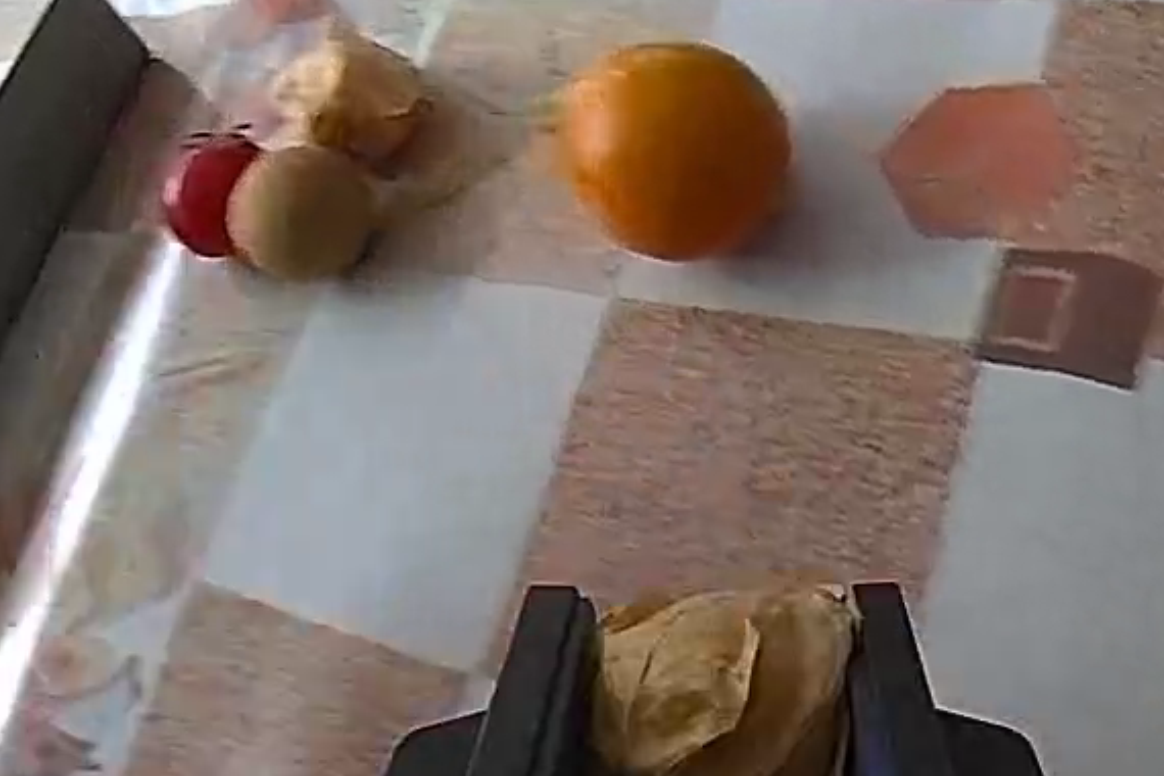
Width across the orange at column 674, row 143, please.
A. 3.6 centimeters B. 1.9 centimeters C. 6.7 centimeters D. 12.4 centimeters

A. 3.6 centimeters

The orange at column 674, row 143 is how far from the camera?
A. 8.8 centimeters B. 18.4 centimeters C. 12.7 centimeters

B. 18.4 centimeters

